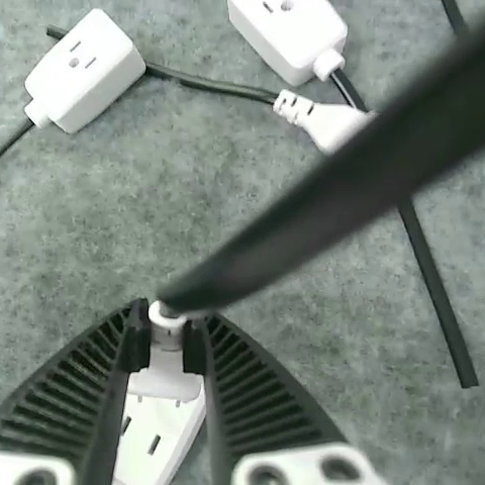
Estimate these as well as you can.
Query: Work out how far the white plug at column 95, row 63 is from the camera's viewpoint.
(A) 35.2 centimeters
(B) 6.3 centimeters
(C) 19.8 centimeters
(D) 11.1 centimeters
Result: (C) 19.8 centimeters
